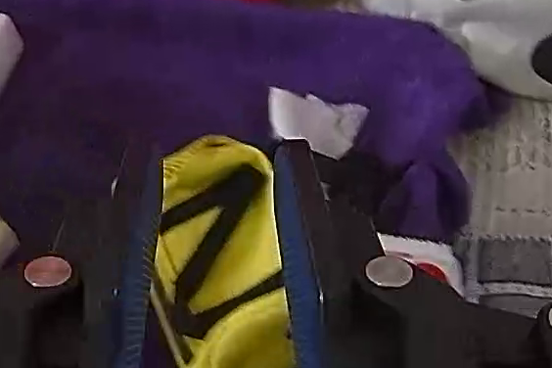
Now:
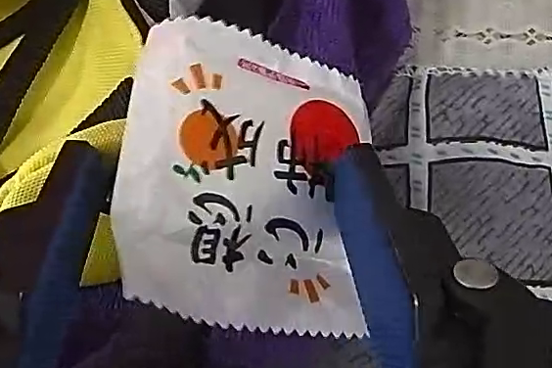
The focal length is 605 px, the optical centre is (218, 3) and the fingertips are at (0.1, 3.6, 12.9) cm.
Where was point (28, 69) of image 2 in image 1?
[222, 233]
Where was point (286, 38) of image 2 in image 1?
[395, 222]
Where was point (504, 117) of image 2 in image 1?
[527, 267]
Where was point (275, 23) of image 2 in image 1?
[383, 207]
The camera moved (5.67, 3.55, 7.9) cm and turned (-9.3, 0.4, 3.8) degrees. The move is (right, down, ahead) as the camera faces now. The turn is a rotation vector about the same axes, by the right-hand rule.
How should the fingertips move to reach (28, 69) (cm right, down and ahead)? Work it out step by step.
Same point in image 1: (222, 233)
Lens distortion: significant, but it mostly cancels in the depth
Corrected for the turn = (222, 233) rotated by (9.3, -0.4, -3.8) degrees = (229, 126)
Disparity in x = 229 - 28 = 201 px
Pixels from centre = 229 - 218 = 11 px
Depth = (focal length · move right - pixels from centre · move ahead) / disparity = (605 · 5.67 - 11 · 7.9) / 201 = (3430.35 - 86.9) / 201 = 3343.45 / 201 = 16.6 cm
Right of the camera ≈ -5.4 cm
Down from the camera ≈ 1.9 cm
From the fingertips = (right, down, depth) - fingertips = (-5.4, 1.9, 16.6) - (0.1, 3.6, 12.9) = (-5.5, -1.7, 3.7) cm
Is that point where the fingertips would close? no
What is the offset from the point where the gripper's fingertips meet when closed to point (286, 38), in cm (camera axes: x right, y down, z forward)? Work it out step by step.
Same point in image 1: (395, 222)
Lens distortion: too large to triangulate
Depth by eye ≈ 15.3 cm
Right of the camera = (x - centre x) · depth / focal length = (286 - 218) · 15.3 / 605 = 1.7 cm
Down from the camera = (y - centre y) · depth / focal length = (38 - 3) · 15.3 / 605 = 0.9 cm
From the fingertips = (right, down, depth) - fingertips = (1.7, 0.9, 15.3) - (0.1, 3.6, 12.9) = (1.6, -2.7, 2.4) cm
Is that point where the fingertips would close? no
